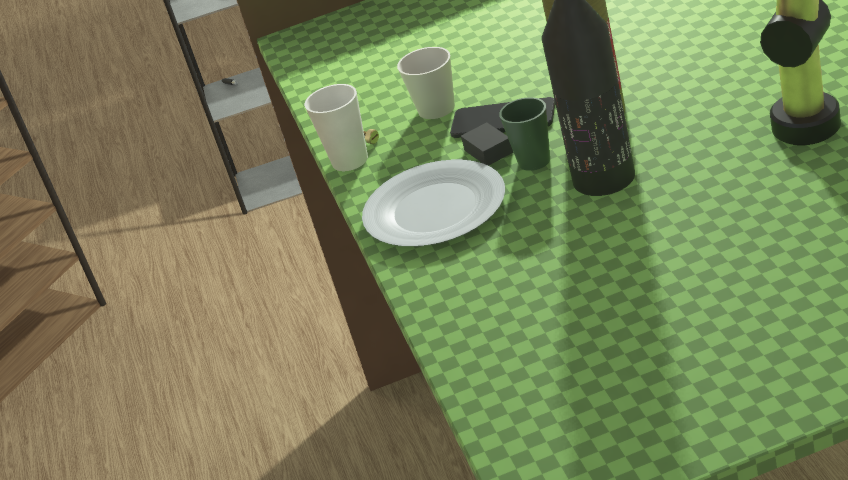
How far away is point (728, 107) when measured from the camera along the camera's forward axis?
2175mm

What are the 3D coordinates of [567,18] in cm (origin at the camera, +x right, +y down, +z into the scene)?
(18.4, -28.4, 193.6)

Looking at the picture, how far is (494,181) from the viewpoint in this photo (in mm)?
2139

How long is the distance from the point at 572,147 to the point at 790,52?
12.25 inches

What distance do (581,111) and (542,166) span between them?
0.183 metres

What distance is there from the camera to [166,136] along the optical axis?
434.4 cm

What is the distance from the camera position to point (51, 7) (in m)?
5.321

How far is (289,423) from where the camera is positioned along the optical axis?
318.4cm

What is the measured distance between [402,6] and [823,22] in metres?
0.914

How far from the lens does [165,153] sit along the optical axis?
4.264 m

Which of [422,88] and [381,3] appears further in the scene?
[381,3]

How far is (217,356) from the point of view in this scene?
11.266ft

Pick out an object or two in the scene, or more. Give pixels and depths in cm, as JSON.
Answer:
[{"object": "cup", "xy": [429, 81], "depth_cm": 229.6}, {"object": "block", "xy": [486, 144], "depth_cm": 219.8}]

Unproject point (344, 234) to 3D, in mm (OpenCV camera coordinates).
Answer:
(-158, -11, 2989)

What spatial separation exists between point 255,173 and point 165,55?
919mm

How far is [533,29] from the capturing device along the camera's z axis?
250.6 centimetres

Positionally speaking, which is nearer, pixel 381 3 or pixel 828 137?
pixel 828 137

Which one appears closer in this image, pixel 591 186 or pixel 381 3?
pixel 591 186
